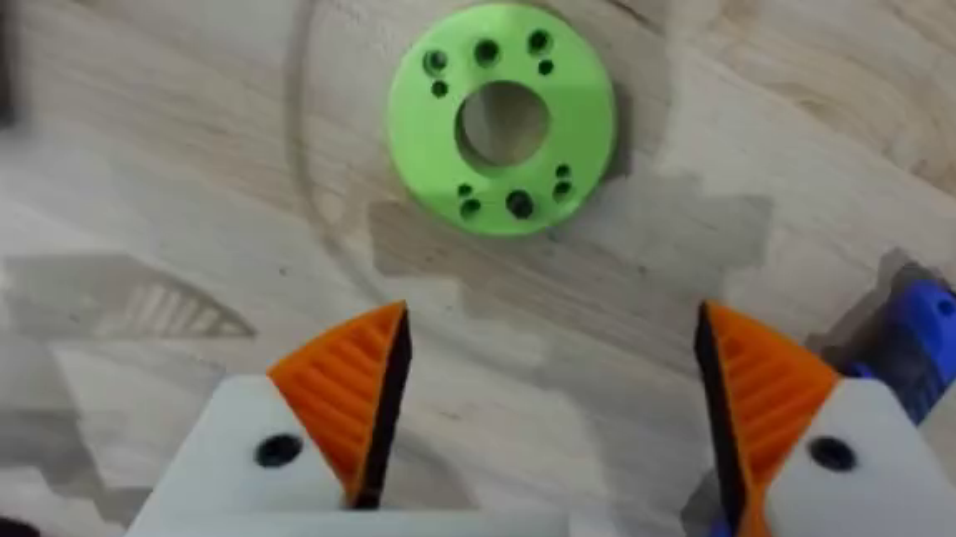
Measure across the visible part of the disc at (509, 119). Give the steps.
True span ~ 8.6 cm
Edge pixels: (388, 119), (614, 119)
Span in the image = 614 - 388 = 226 px
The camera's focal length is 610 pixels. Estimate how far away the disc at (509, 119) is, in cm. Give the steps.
Depth = focal length * true span / span in the image = 610 * 8.6 / 226 = 23.2 cm
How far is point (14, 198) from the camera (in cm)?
25.4
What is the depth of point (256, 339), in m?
0.29
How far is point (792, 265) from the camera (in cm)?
29.1
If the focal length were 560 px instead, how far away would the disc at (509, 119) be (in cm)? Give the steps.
Depth = focal length * true span / span in the image = 560 * 8.6 / 226 = 21.3 cm
